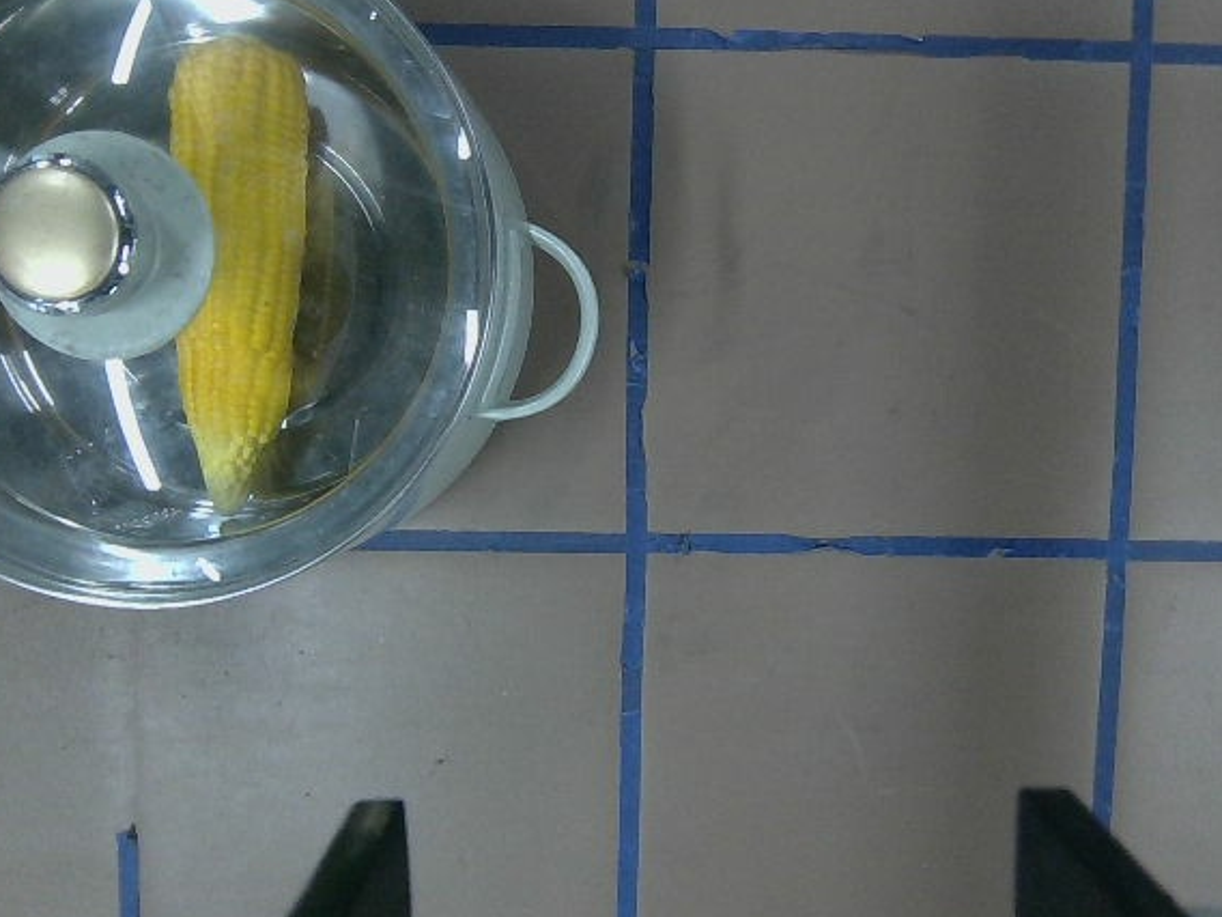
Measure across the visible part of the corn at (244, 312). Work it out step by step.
Actual span ≈ 17.1 cm
Edges: (237, 37), (250, 489)
Span in the image = √((250 − 237)² + (489 − 37)²) = 452 px
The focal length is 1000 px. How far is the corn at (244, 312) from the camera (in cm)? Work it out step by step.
Depth = focal length × actual span ÷ span in the image = 1000 × 17.1 ÷ 452 = 37.8 cm
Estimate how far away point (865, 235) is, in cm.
47.5
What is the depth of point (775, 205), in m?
0.473
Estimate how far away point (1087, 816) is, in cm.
13.5
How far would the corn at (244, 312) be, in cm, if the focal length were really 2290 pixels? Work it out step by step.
Depth = focal length × actual span ÷ span in the image = 2290 × 17.1 ÷ 452 = 86.6 cm
